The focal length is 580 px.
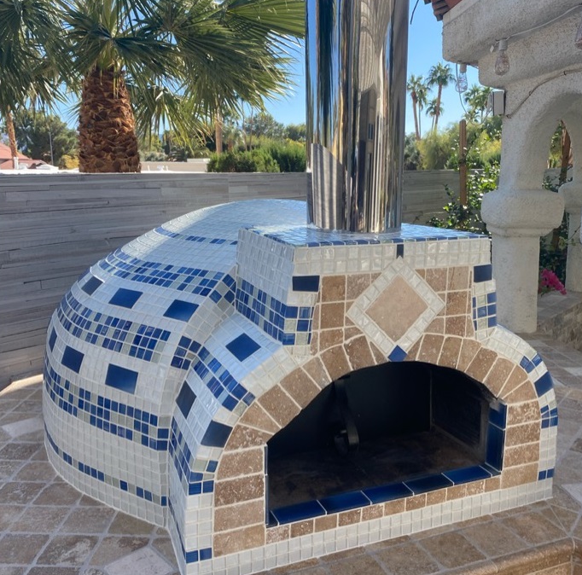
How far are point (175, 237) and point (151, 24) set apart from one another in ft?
10.9

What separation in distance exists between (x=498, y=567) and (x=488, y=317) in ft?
3.67

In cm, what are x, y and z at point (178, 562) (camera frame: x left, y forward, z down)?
(51, 260, 124)

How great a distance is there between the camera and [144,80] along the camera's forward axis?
616cm

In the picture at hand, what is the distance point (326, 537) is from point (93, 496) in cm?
132

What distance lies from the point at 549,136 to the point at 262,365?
4615 mm

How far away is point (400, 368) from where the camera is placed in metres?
3.54

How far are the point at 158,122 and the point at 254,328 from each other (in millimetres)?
5302

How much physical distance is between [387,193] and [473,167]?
7743mm

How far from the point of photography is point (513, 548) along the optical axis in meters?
2.68

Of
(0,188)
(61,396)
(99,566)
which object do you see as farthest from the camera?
(0,188)

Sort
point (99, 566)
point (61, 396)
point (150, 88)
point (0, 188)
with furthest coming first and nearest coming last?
point (150, 88), point (0, 188), point (61, 396), point (99, 566)

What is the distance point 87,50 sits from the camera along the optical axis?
5646mm

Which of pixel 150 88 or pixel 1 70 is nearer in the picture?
pixel 1 70

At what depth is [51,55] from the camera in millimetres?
5153

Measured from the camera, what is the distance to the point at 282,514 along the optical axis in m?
2.66

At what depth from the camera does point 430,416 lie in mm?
3673

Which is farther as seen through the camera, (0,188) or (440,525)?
(0,188)

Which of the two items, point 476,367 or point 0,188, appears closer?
point 476,367

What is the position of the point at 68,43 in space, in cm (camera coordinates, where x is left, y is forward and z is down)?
(217, 563, -239)

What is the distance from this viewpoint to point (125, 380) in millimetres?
2865

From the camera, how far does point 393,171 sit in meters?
2.86

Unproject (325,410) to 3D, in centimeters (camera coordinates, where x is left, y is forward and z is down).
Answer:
(-20, 331, 71)
